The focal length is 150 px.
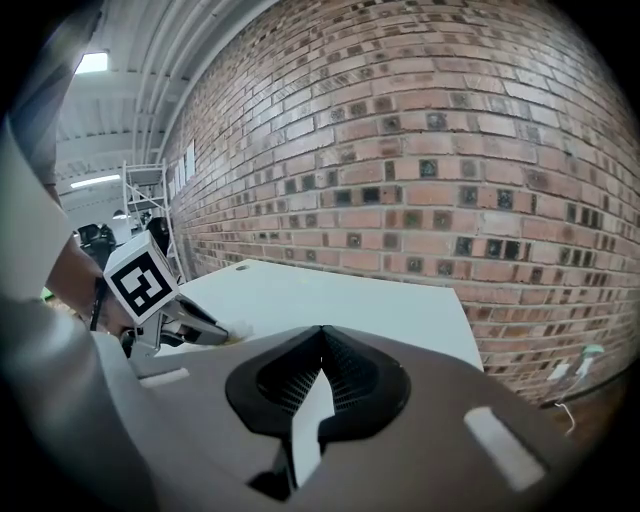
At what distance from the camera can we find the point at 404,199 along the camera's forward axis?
12.83 inches

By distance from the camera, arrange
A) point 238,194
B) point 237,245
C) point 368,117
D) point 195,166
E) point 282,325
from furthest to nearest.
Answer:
1. point 195,166
2. point 237,245
3. point 238,194
4. point 368,117
5. point 282,325

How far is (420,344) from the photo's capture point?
18.4cm

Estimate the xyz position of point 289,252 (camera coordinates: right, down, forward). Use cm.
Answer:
(-12.4, 0.1, 55.7)

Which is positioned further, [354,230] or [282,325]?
[354,230]

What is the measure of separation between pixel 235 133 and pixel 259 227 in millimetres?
482

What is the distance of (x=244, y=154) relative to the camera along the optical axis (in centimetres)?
54.2

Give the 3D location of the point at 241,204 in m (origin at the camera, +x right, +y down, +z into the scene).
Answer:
(-0.374, -0.221, 0.630)

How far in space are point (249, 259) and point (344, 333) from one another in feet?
2.249

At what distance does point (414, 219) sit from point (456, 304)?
8.53 inches

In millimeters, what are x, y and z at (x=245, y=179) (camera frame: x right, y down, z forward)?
(-334, -317, 576)

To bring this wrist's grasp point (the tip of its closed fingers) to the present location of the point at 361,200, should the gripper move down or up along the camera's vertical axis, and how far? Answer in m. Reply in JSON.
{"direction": "up", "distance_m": 0.190}

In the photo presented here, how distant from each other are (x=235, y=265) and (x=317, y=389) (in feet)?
1.999

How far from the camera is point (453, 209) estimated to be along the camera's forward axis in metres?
0.274

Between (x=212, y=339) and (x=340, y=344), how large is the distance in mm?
209

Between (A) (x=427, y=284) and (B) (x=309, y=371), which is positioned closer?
(B) (x=309, y=371)

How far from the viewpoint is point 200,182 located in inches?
32.15

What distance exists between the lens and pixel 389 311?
10.70 inches

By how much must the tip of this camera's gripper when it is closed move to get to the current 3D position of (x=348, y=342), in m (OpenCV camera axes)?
(0.022, 0.000, -0.027)

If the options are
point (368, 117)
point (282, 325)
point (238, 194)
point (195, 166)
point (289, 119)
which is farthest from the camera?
point (195, 166)

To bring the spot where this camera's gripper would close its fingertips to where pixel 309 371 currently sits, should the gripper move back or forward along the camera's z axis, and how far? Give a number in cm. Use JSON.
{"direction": "back", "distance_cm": 1.9}

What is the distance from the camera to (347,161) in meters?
0.366

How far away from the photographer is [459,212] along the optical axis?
0.880ft

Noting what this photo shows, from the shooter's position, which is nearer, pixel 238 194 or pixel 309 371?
pixel 309 371

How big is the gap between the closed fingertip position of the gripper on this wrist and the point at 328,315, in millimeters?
191

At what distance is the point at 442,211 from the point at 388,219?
132 mm

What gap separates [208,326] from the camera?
175mm
